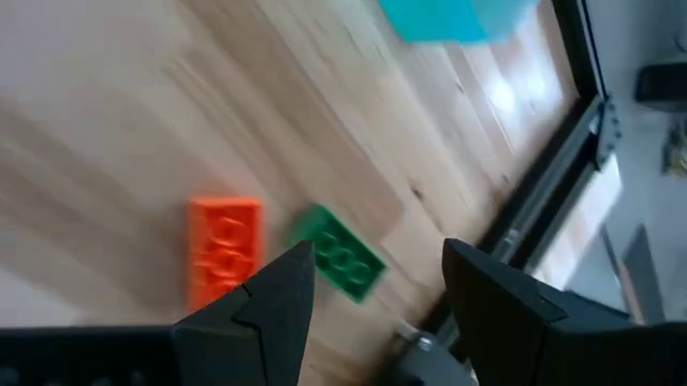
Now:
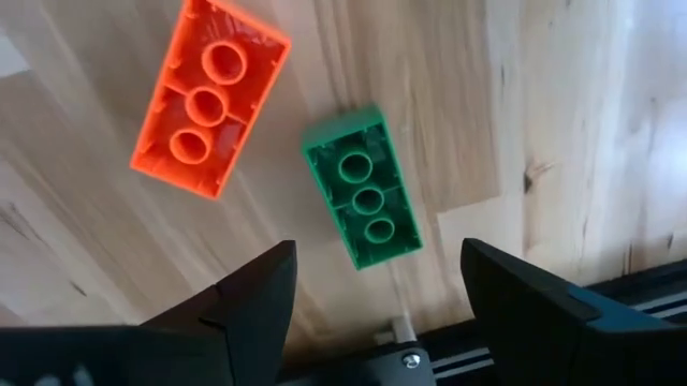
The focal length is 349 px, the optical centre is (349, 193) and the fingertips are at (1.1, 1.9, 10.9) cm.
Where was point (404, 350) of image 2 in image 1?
[416, 342]
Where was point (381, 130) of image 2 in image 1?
[328, 216]
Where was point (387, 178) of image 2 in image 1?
[346, 239]
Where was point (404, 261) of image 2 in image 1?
[380, 282]
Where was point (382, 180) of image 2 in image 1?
[344, 242]
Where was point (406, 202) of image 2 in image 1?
[364, 246]
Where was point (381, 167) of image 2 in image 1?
[339, 236]
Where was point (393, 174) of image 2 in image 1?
[348, 236]
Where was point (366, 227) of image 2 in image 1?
[349, 275]
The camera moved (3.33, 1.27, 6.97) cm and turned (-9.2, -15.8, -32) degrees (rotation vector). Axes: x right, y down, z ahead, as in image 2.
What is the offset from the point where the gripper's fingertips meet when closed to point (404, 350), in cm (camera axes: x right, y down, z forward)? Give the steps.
Match in image 1: (416, 342)
Lens distortion: small
Corrected for the turn = (416, 342) rotated by (9.2, 15.8, 32) degrees = (433, 327)
Parallax in x = 433 − 404 = 29 px
Pixels from centre = 433 − 349 = 84 px
Depth = (focal length × move right − pixels from centre × move ahead) ÷ parallax = (349 × 3.33 − 84 × 6.97) ÷ 29 = (1162.17 − 585.48) ÷ 29 = 576.69 ÷ 29 = 19.9 cm
Right of the camera = (x − centre x) × depth ÷ focal length = (404 − 349) × 19.9 ÷ 349 = 3.1 cm
Down from the camera = (y − centre y) × depth ÷ focal length = (350 − 193) × 19.9 ÷ 349 = 9.0 cm
Offset = (right, down, depth) − fingertips = (3.1, 9.0, 19.9) − (1.1, 1.9, 10.9) = (2.0, 7.1, 9.0) cm
Between the fingers? no
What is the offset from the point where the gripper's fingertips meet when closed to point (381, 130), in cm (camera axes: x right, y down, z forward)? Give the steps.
Match in image 1: (328, 216)
Lens distortion: small
Corrected for the turn = (328, 216) rotated by (9.2, 15.8, 32) degrees = (427, 174)
Parallax in x = 427 − 381 = 46 px
Pixels from centre = 427 − 349 = 78 px
Depth = (focal length × move right − pixels from centre × move ahead) ÷ parallax = (349 × 3.33 − 78 × 6.97) ÷ 46 = (1162.17 − 543.66) ÷ 46 = 618.51 ÷ 46 = 13.4 cm
Right of the camera = (x − centre x) × depth ÷ focal length = (381 − 349) × 13.4 ÷ 349 = 1.2 cm
Down from the camera = (y − centre y) × depth ÷ focal length = (130 − 193) × 13.4 ÷ 349 = -2.4 cm
Offset = (right, down, depth) − fingertips = (1.2, -2.4, 13.4) − (1.1, 1.9, 10.9) = (0.1, -4.3, 2.5) cm
Between the fingers? no
